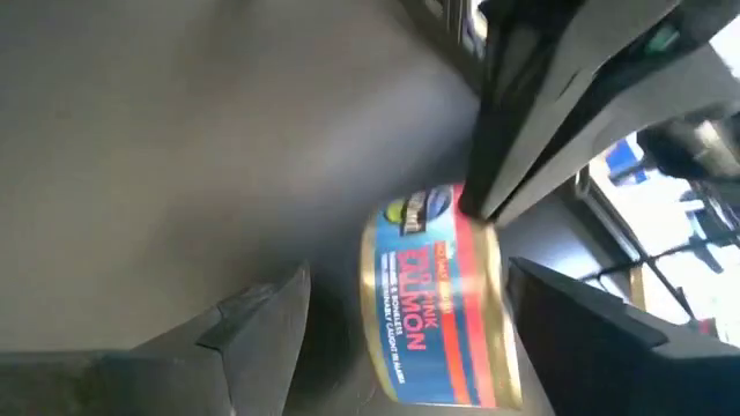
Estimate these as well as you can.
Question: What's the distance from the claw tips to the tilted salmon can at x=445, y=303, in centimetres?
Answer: 1.2 centimetres

